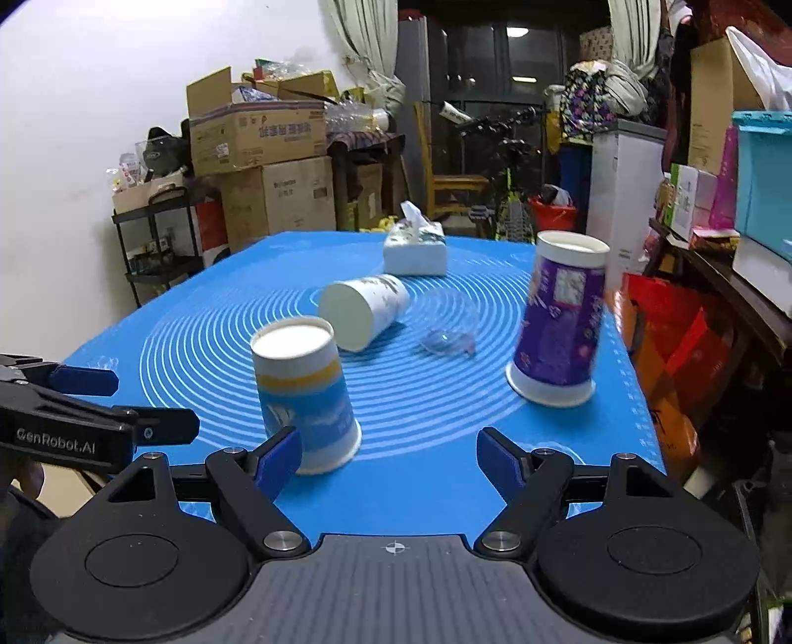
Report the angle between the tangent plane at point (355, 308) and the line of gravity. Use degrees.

10

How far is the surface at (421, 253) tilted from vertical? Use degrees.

4

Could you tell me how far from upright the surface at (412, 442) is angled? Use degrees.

90

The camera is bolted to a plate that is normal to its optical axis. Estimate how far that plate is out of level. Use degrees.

63

